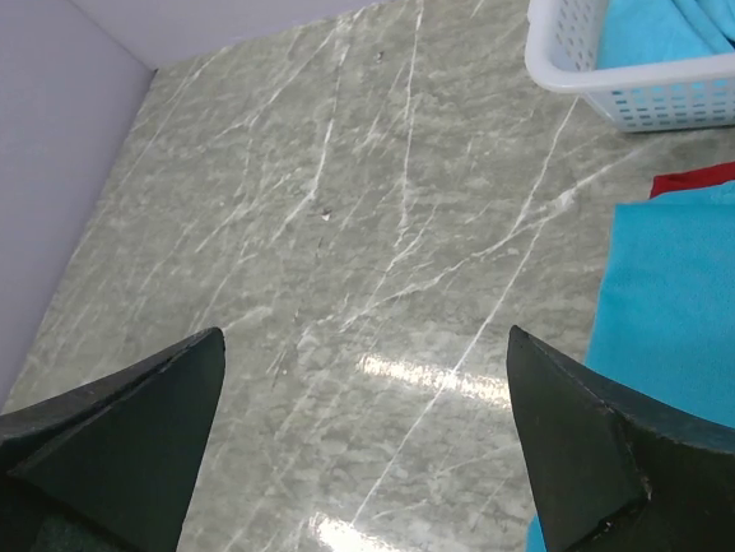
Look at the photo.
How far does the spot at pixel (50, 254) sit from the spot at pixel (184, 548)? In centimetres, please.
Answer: 57.3 centimetres
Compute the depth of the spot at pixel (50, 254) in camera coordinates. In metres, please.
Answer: 0.812 metres
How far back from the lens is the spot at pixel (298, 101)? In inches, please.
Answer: 24.1 inches
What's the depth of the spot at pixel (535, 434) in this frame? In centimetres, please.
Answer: 11.7 centimetres
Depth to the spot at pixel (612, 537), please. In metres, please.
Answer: 0.079 metres
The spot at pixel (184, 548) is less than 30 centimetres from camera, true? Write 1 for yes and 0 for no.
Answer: 0
